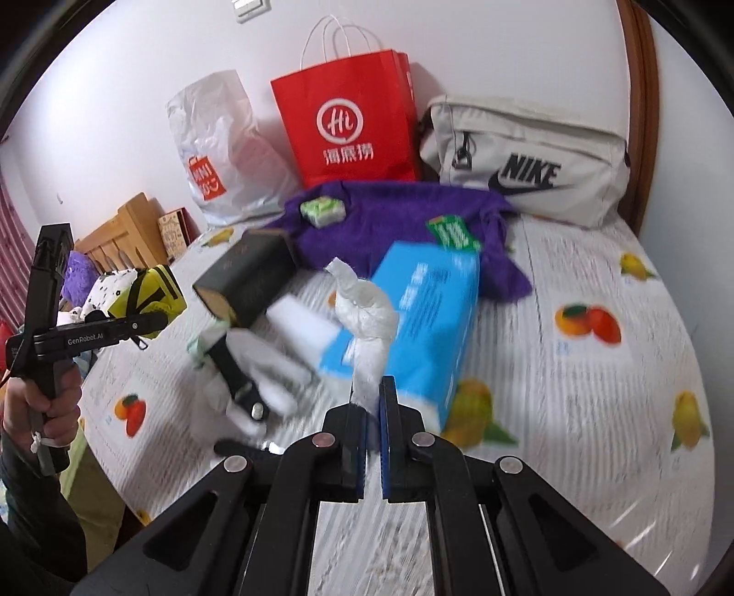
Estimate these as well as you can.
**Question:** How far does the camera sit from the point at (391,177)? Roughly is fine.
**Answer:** 47 cm

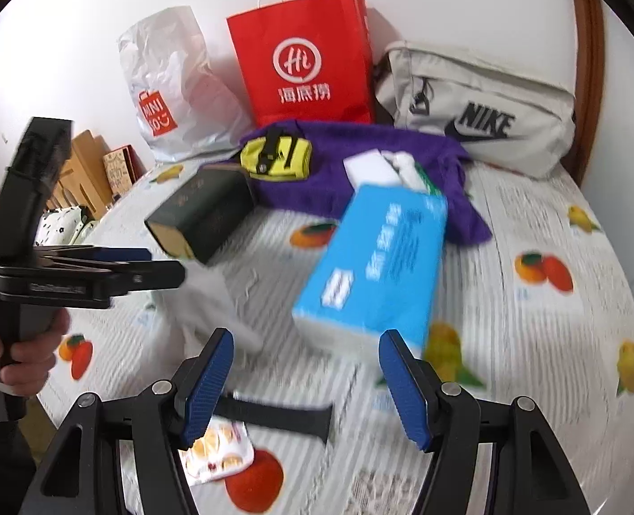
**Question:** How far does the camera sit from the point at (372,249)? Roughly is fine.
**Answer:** 20 cm

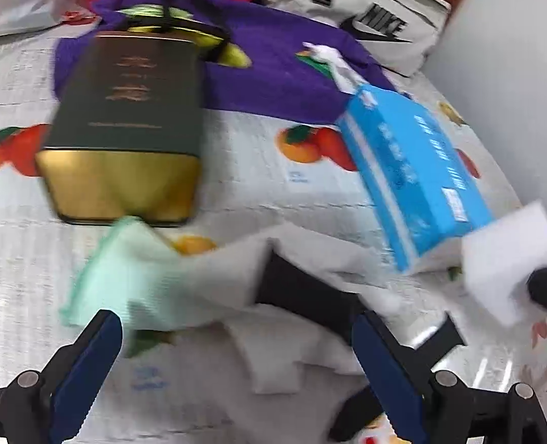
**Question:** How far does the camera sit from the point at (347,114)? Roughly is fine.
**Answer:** 27 cm

